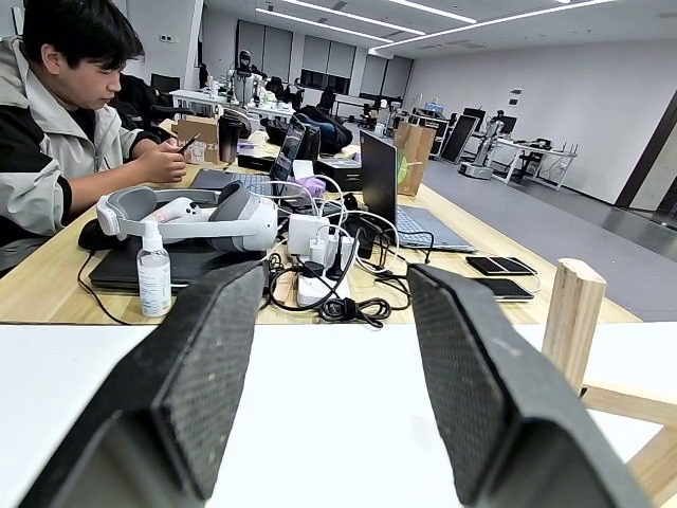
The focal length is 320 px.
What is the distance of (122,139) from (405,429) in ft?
3.78

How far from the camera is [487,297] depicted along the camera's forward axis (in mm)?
73

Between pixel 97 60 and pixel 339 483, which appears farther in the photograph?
pixel 97 60

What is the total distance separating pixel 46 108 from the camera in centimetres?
70.3

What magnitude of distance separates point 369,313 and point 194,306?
0.49 m

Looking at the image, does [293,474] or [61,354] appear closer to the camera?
[293,474]

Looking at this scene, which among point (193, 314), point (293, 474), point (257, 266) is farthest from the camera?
point (293, 474)

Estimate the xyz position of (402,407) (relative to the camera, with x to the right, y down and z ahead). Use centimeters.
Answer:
(8.0, 17.6, 38.7)

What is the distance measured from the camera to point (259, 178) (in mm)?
1177

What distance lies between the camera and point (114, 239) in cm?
57.2

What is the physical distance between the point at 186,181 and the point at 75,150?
0.925 ft

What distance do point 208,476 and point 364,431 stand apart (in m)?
0.32

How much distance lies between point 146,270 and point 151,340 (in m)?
0.42

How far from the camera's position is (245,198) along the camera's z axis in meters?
0.59

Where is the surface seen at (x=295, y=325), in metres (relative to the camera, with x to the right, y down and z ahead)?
(-0.062, 0.095, 0.482)

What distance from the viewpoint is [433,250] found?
87.5cm

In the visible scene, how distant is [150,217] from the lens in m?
0.60

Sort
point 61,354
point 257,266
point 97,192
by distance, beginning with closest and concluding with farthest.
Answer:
point 257,266 < point 61,354 < point 97,192

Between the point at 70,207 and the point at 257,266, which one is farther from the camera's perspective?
the point at 70,207

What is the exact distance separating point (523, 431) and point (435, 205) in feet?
4.38

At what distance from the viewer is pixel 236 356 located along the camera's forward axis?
0.261 feet

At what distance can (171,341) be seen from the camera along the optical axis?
0.198 ft

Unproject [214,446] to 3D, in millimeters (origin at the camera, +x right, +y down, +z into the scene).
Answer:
(-26, 39, 68)
